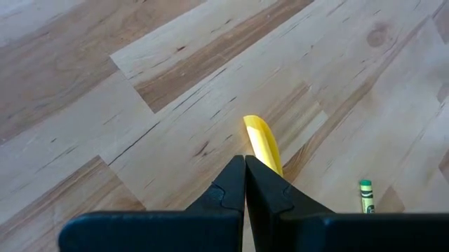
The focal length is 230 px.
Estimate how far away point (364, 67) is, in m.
0.217
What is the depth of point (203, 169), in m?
0.151
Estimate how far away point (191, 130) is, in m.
0.150
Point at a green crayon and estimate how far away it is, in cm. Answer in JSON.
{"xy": [365, 195], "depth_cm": 19.6}
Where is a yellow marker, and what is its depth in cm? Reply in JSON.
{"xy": [262, 143], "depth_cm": 15.7}
